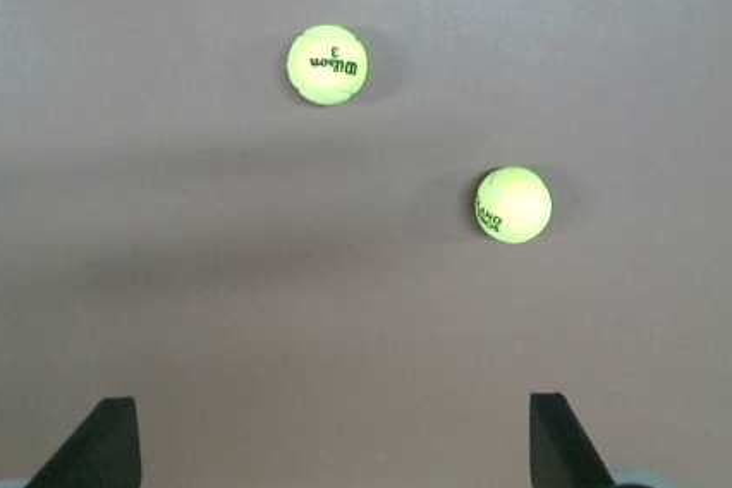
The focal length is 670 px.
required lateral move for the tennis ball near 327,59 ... left
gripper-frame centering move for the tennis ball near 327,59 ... left by 2.8 cm, up by 10.1 cm
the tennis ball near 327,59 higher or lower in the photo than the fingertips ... higher
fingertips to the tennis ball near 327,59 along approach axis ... 40.0 cm
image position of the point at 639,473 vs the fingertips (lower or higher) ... lower
